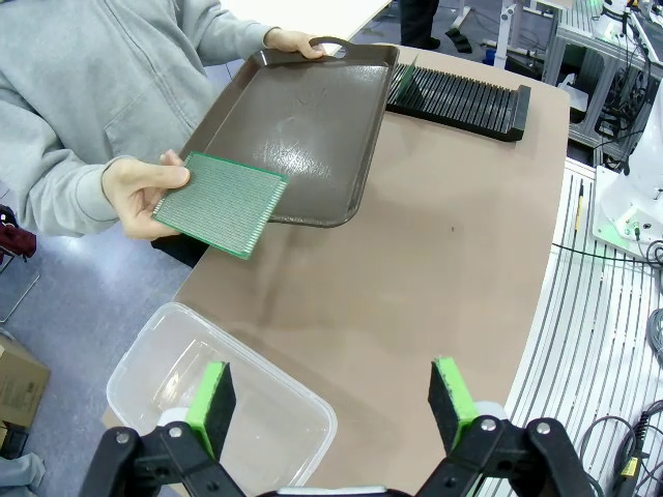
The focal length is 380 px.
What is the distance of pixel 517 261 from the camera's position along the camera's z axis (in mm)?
596

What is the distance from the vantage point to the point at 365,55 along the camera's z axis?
0.59 meters

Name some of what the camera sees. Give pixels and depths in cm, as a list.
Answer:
- dark brown tray (311, 115): 56.8 cm
- tan worktop (414, 268): 61.8 cm

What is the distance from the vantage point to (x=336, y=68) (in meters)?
0.61

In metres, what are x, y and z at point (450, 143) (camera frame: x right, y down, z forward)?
(0.251, -0.234, 0.744)

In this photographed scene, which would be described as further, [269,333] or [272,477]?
[269,333]

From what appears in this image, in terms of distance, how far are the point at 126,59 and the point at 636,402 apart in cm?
116.7

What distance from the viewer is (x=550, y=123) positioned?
74.3 centimetres

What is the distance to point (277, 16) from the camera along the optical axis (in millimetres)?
1144

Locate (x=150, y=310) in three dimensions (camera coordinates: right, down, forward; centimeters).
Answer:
(-86.7, 27.1, 163.8)

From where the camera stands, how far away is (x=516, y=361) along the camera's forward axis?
0.52 meters

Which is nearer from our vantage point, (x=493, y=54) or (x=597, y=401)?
(x=597, y=401)

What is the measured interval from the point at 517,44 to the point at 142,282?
2893 millimetres

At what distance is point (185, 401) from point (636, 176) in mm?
1001

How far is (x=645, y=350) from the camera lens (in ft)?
1.93

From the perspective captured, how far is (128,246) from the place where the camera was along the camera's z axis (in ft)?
6.05

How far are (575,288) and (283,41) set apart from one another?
0.78m
